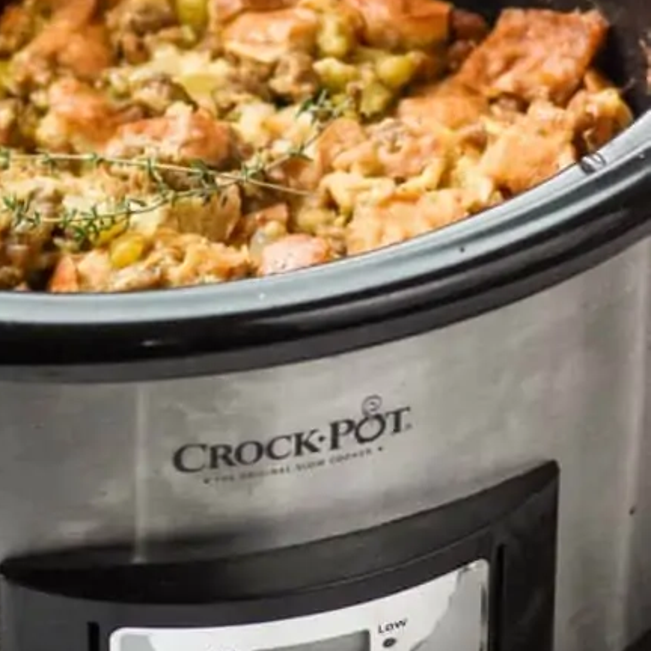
the crock-pot logo text long side (cm) ... 6
